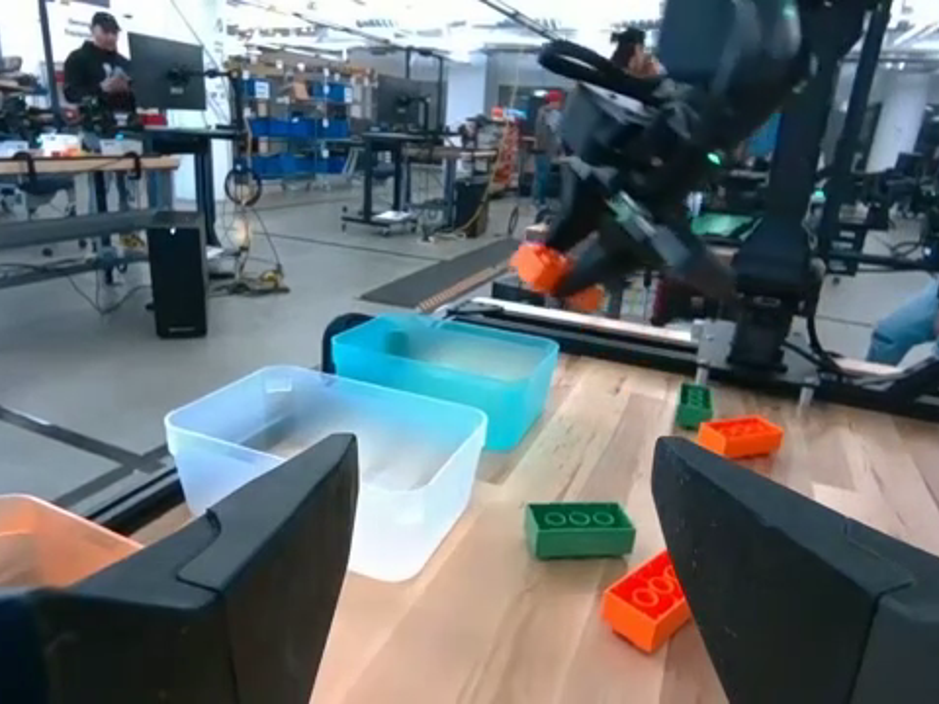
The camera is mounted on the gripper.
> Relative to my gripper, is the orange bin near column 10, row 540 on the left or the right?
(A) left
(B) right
A
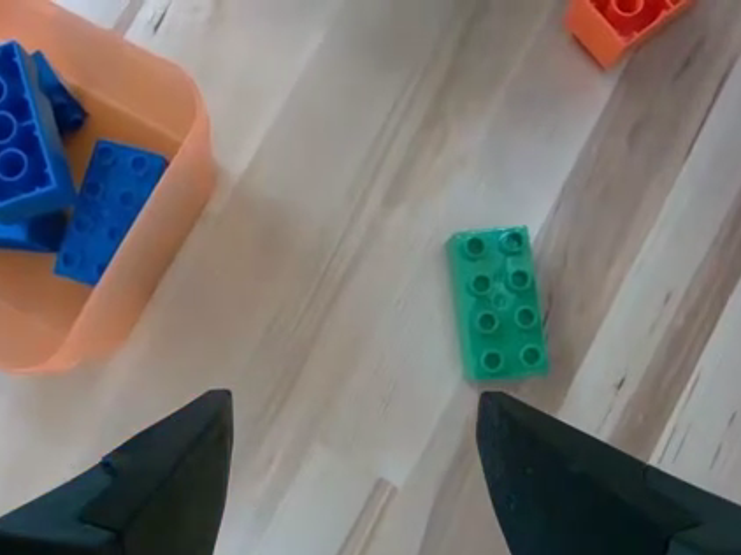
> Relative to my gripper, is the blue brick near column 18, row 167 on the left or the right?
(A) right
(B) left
B
